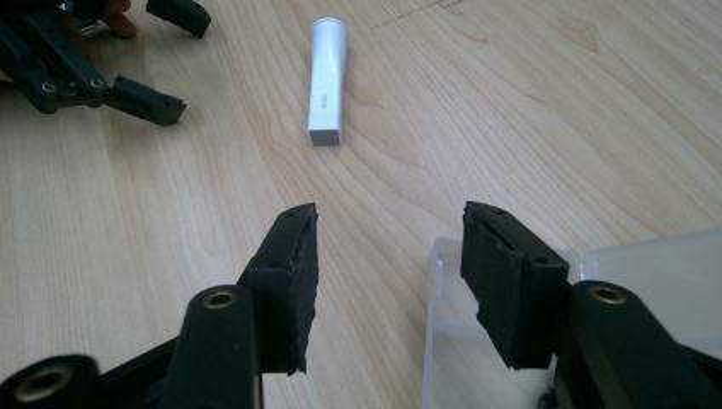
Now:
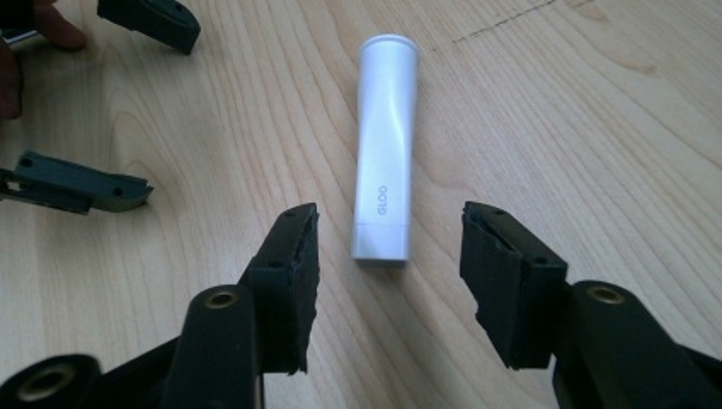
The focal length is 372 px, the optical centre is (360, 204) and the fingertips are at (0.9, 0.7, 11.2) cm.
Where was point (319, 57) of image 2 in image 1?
[287, 37]
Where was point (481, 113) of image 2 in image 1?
[387, 65]
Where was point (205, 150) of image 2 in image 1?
[215, 91]
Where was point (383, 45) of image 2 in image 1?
[325, 24]
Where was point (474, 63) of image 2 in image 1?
[383, 39]
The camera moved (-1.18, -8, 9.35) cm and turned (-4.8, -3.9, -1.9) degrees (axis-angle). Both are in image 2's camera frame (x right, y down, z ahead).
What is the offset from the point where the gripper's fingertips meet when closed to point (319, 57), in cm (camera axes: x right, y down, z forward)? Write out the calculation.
Same point in image 1: (287, 37)
Lens distortion: small
Without the rotation = (287, 37) rotated by (4.8, 3.9, 1.9) degrees = (317, -2)
Parallax in y = -2 - 57 = -59 px
Pixels from centre = -2 - 204 = -206 px
Depth = (focal length * move down - pixels from centre * move ahead) / parallax = (372 * (-8) - (-206) * 9.35) / (-59) = (-2976 - (-1926.1)) / (-59) = -1049.9 / (-59) = 17.8 cm
Right of the camera = (x - centre x) * depth / focal length = (319 - 360) * 17.8 / 372 = -2.0 cm
Down from the camera = (y - centre y) * depth / focal length = (57 - 204) * 17.8 / 372 = -7.0 cm
From the fingertips = (right, down, depth) - fingertips = (-2.0, -7.0, 17.8) - (0.9, 0.7, 11.2) = (-2.9, -7.7, 6.6) cm
Between the fingers? no
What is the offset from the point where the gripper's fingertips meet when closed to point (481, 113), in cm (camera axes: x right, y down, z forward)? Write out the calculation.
Same point in image 1: (387, 65)
Lens distortion: small
Without the rotation = (387, 65) rotated by (4.8, 3.9, 1.9) degrees = (419, 28)
Parallax in y = 28 - 113 = -85 px
Pixels from centre = 28 - 204 = -176 px
Depth = (focal length * move down - pixels from centre * move ahead) / parallax = (372 * (-8) - (-176) * 9.35) / (-85) = (-2976 - (-1645.6)) / (-85) = -1330.4 / (-85) = 15.7 cm
Right of the camera = (x - centre x) * depth / focal length = (481 - 360) * 15.7 / 372 = 5.1 cm
Down from the camera = (y - centre y) * depth / focal length = (113 - 204) * 15.7 / 372 = -3.8 cm
From the fingertips = (right, down, depth) - fingertips = (5.1, -3.8, 15.7) - (0.9, 0.7, 11.2) = (4.2, -4.5, 4.5) cm
Between the fingers? no
